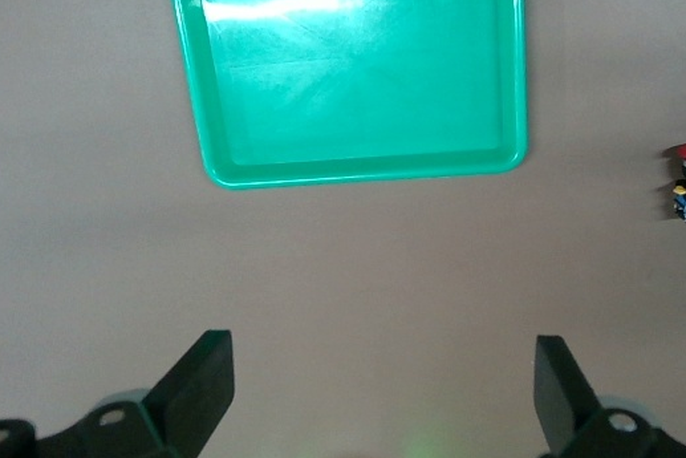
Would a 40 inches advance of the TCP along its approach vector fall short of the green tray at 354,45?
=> no
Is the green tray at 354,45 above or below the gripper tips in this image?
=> above
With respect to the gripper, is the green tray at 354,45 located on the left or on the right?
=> left
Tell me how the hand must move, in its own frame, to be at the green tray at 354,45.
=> left 2.1 inches; up 6.2 inches; forward 14.7 inches
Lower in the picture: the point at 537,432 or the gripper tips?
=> the point at 537,432
